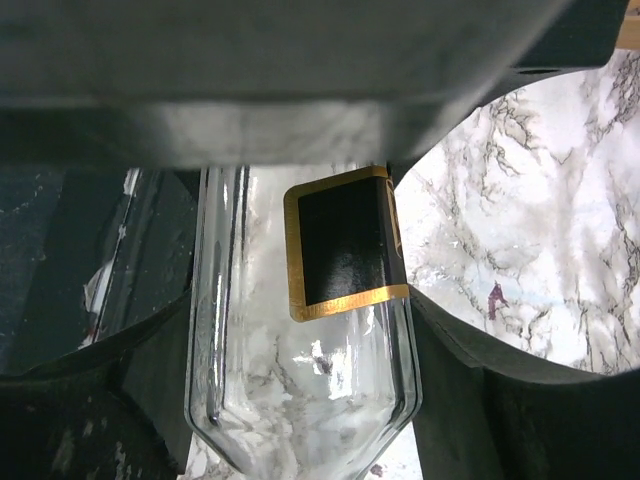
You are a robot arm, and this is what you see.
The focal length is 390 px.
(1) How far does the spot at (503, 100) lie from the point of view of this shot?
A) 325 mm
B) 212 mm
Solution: A
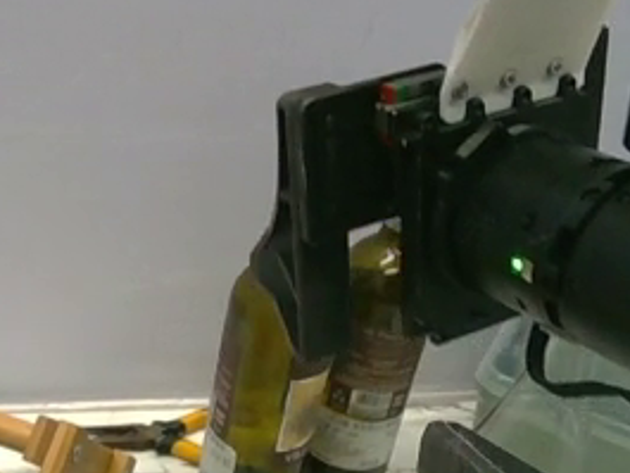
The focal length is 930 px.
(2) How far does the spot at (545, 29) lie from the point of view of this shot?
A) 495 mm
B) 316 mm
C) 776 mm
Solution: B
